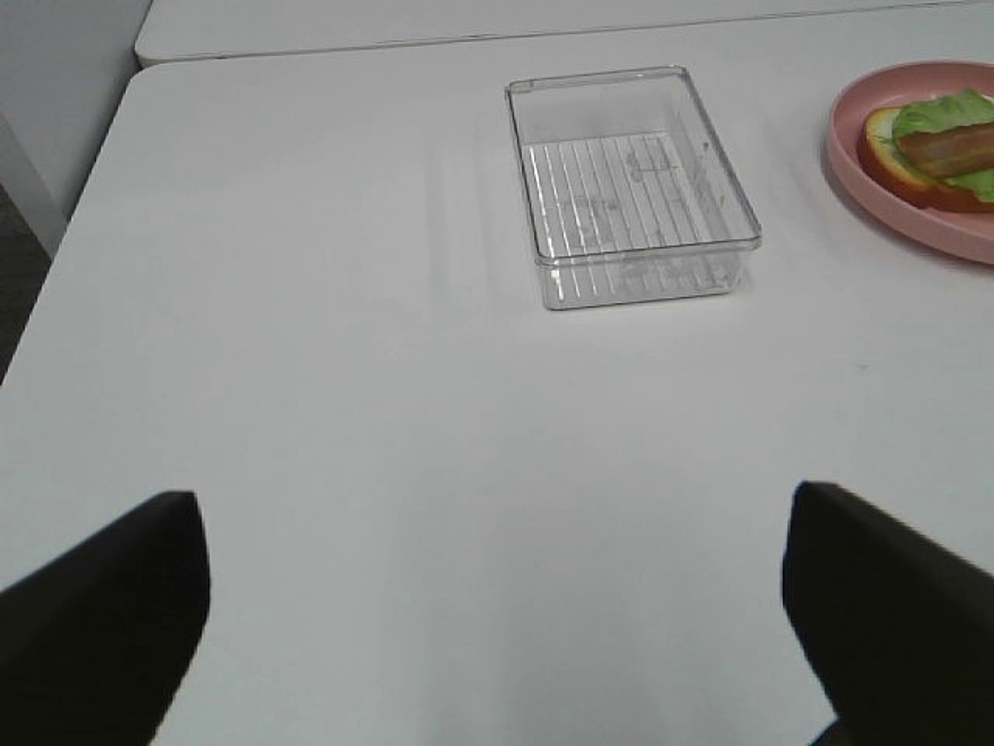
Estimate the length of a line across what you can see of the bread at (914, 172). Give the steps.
Real size ≈ 9.1 cm
Edges: (865, 121), (952, 210)
Size in the image = sqrt((952 - 865)^2 + (210 - 121)^2) = 124 px
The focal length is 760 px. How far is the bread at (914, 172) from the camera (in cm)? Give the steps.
Depth = focal length * real size / size in the image = 760 * 9.1 / 124 = 55.8 cm
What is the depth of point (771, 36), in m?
0.68
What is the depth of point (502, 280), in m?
0.50
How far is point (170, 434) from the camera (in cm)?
43.0
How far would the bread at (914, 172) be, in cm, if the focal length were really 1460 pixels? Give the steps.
Depth = focal length * real size / size in the image = 1460 * 9.1 / 124 = 107.1 cm
